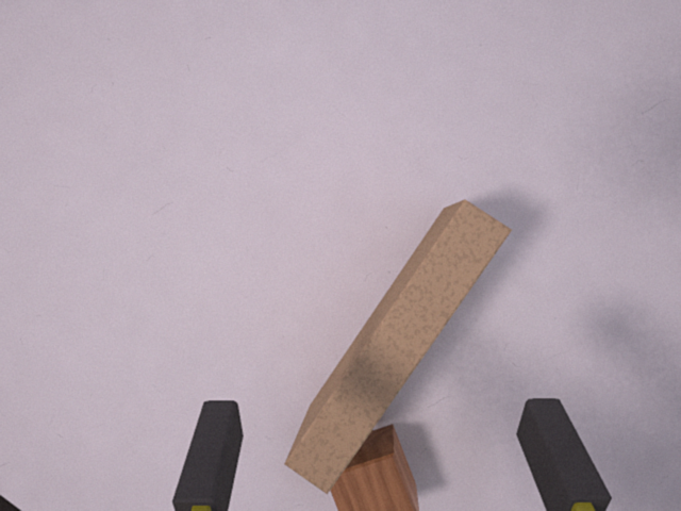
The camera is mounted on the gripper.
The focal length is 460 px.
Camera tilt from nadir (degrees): 6
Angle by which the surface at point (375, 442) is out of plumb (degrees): 0
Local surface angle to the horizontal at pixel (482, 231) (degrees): 0
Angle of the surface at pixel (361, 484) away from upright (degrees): 90
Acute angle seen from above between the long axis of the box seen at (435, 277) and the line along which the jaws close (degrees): 56
